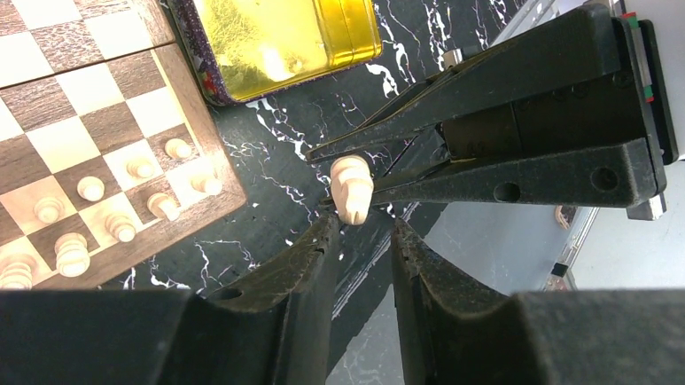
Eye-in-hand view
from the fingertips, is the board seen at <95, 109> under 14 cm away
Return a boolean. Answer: False
